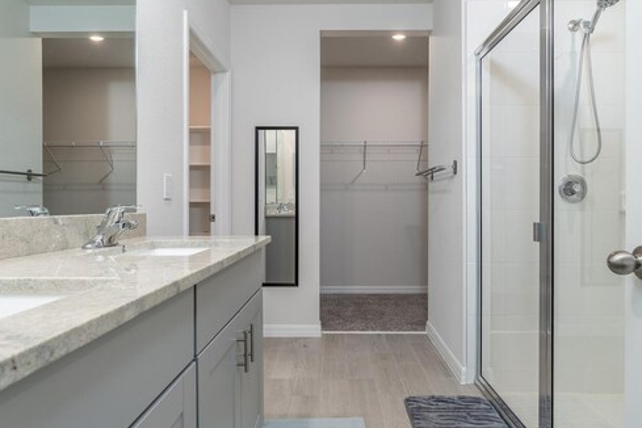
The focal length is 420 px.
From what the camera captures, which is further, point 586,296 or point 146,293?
point 586,296

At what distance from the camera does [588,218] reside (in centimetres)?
150

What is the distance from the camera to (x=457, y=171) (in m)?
2.40

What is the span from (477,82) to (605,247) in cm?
121

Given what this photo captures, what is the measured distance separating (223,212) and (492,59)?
6.74 feet

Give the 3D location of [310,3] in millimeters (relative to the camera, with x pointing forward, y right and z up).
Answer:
(3148, -75, 1595)

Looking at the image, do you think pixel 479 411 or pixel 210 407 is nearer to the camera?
pixel 210 407

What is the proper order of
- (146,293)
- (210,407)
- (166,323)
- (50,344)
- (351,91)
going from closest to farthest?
1. (50,344)
2. (146,293)
3. (166,323)
4. (210,407)
5. (351,91)

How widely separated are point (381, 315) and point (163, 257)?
9.54 feet

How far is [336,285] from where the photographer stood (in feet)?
15.6

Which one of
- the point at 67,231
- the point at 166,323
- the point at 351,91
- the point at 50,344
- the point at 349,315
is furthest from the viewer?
the point at 351,91

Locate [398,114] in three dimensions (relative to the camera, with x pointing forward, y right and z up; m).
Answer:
(4.67, 0.88, 1.12)

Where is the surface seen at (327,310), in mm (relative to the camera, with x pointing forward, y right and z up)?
(4009, 69, -923)

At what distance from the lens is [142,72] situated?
6.00 ft

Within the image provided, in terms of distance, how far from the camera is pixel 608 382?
4.55 ft

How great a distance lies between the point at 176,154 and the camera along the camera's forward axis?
2.20m

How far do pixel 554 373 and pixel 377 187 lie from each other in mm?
3308

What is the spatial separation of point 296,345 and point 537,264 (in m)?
1.84

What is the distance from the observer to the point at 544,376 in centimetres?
158

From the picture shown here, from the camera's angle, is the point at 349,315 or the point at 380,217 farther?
the point at 380,217

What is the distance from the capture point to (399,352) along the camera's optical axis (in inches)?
111

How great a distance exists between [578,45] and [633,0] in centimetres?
84

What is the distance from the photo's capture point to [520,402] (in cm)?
182
